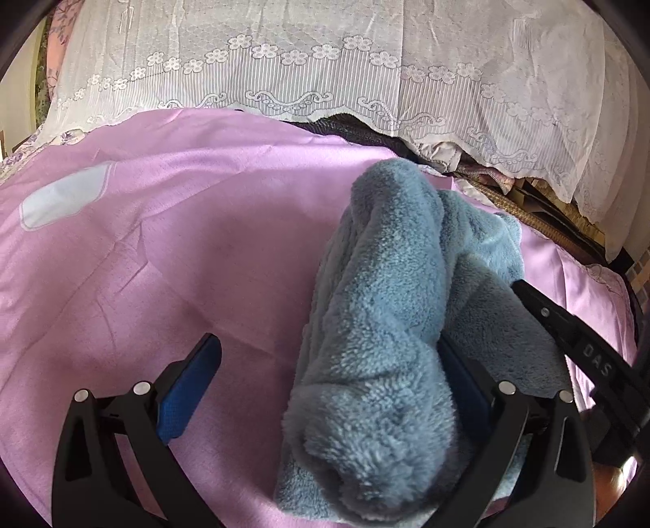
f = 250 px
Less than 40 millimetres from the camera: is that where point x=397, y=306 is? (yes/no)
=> No.
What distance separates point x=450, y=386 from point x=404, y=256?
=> 53 millimetres.
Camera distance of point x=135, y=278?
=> 122 millimetres.
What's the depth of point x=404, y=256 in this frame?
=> 91 millimetres.
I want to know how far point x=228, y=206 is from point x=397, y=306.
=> 176 millimetres.
